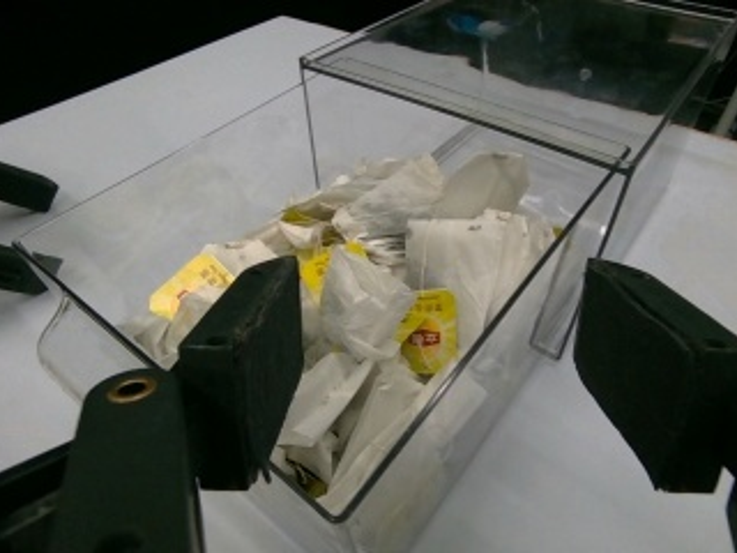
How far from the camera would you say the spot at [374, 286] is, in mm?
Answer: Around 167 mm.
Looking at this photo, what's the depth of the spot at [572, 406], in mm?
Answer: Around 222 mm.
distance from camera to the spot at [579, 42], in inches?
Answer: Around 12.4 in.
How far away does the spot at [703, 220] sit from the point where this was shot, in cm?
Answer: Around 30.7 cm.
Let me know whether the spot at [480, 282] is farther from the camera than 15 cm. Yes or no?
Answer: Yes.
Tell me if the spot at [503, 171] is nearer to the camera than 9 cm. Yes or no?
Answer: No.
